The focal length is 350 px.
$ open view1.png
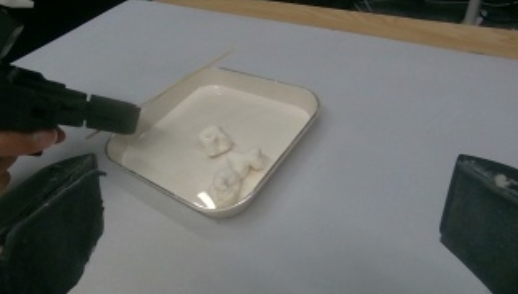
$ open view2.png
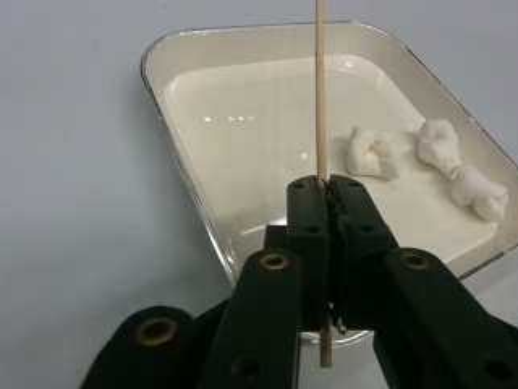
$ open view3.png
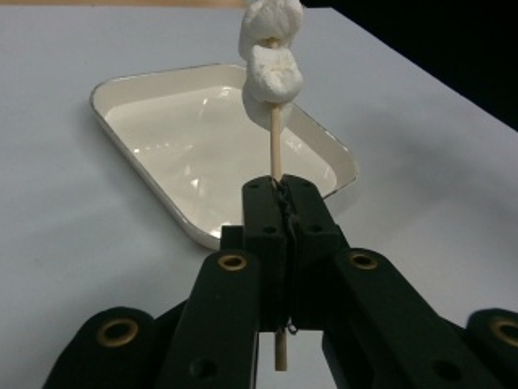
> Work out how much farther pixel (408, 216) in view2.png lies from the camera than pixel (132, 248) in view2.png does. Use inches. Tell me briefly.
1.1 in, approximately.
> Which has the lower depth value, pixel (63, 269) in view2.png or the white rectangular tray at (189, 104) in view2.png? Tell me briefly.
Pixel (63, 269) in view2.png is the nearer one.
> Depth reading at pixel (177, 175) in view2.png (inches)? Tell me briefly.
Approximately 5.7 in.
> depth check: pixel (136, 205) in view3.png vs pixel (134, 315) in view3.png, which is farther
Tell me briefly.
Pixel (136, 205) in view3.png lies farther out.
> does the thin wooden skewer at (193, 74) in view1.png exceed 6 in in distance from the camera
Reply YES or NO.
YES
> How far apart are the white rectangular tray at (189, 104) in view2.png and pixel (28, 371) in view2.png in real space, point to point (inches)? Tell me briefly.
~4.5 in
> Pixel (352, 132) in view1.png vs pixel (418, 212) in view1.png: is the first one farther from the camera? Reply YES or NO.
YES
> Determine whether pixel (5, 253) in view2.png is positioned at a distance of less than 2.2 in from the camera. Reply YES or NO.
NO
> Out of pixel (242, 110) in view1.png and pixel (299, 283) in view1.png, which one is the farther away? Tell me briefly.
Probably pixel (242, 110) in view1.png.
